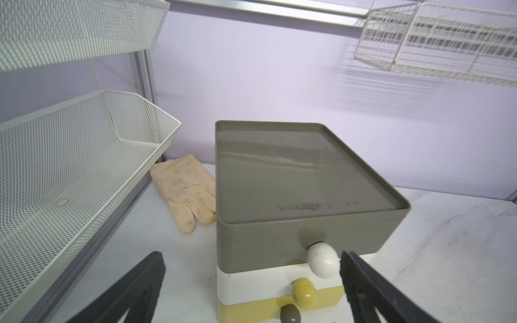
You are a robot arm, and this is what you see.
which way from the white knob located at [321, 262] is the gripper in the image, left or right?
Answer:
left
Which vertical direction in image space decreases the gripper's distance from the yellow knob located at [304, 291]?
Answer:
down
Do your fingertips sit left of the yellow knob located at [304, 291]? Yes or no?
Answer:
yes
